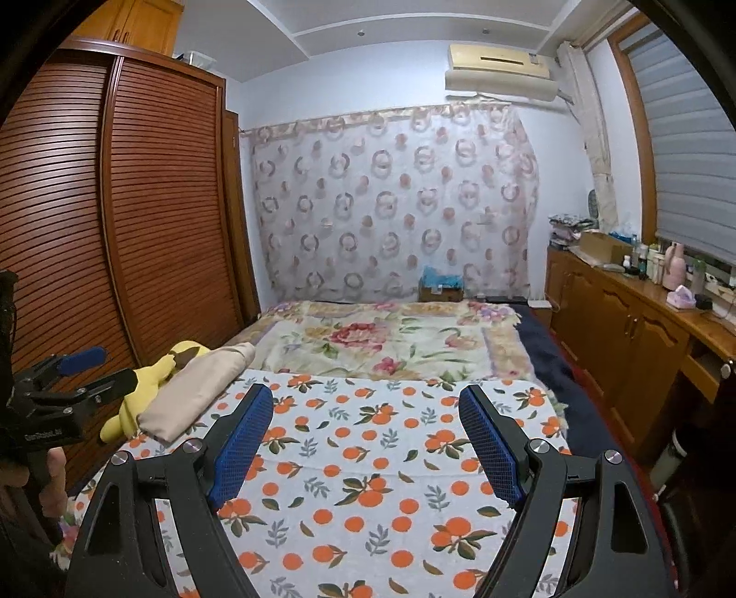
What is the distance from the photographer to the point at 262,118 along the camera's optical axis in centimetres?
189.4

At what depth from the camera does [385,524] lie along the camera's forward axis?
0.250 m

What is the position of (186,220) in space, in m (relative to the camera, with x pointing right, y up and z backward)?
(-0.731, 0.383, -0.955)

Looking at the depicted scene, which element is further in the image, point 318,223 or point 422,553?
point 318,223

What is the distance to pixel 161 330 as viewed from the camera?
849 millimetres

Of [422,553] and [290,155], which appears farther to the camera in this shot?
[290,155]

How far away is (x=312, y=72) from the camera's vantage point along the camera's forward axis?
1702 mm

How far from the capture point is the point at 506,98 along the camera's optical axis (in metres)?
1.509

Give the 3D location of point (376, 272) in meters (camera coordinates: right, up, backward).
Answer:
(0.080, 0.323, -2.224)

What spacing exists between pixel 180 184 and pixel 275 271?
1496 mm

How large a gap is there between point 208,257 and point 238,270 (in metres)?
0.240

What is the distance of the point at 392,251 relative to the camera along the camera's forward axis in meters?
2.151

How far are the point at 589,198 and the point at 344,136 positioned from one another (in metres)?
2.007

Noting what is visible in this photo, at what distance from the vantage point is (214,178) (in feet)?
3.528

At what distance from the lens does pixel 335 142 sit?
189.2cm

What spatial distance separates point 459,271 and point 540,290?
73.0 centimetres

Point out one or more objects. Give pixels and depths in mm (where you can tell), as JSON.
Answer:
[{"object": "slatted wooden wardrobe", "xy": [138, 230], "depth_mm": 707}, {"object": "yellow plush toy", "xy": [157, 375]}, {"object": "folded beige garment", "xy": [198, 391]}, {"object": "floral blanket", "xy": [391, 341]}, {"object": "orange-print cloth", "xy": [368, 460], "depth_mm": 343}, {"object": "low cabinet", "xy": [644, 313]}]

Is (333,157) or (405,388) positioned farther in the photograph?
(333,157)
